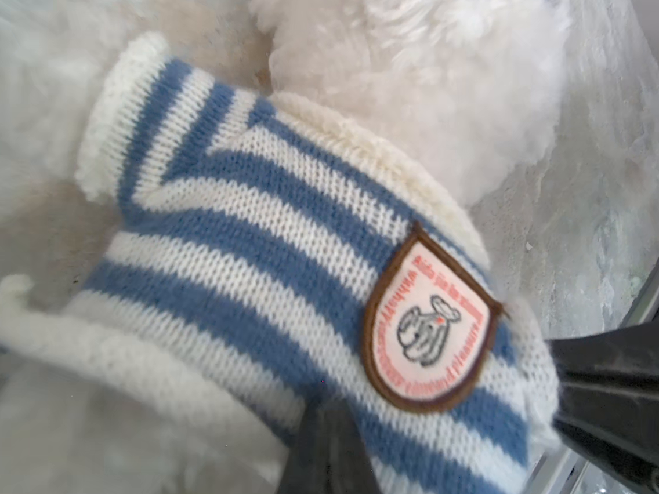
| Camera frame vertical offset sign from the gripper axis for the chest badge | up |
| sideways and up-down gripper shift to the white fluffy teddy bear (cm; positive means right and down) | (-0.8, -3.5) |
| the chest badge left or right of hand | right |
| the white fluffy teddy bear forward distance from tips along the approach axis (cm) | 1.9 |
| TCP approach offset of the chest badge (cm) | 1.2 |
